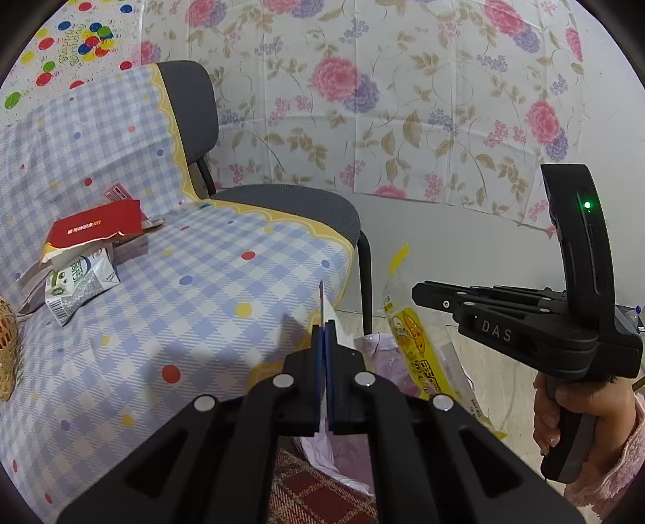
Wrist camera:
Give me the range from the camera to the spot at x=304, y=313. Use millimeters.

233 mm.

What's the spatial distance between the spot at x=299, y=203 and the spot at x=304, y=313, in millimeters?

190 mm.

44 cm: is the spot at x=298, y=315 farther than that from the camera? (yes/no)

No.

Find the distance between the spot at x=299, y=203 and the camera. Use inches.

14.1 in.

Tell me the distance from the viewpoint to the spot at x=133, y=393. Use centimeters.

13.5 cm.

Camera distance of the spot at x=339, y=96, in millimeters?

440 mm.

